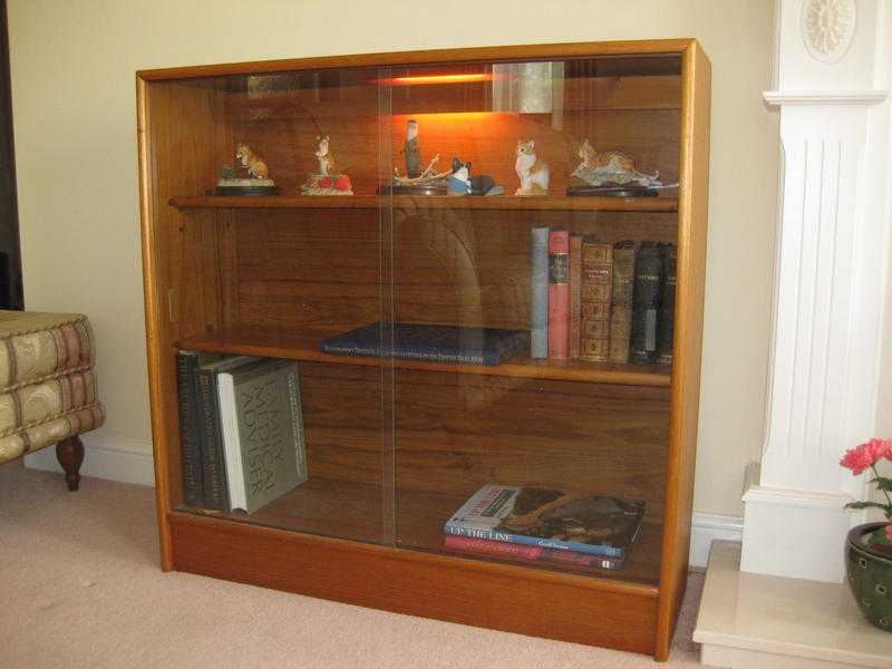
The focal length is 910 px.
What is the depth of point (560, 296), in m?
1.803
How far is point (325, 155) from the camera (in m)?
1.956
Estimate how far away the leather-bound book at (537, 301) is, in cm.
181.4
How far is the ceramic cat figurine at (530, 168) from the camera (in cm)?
176.6
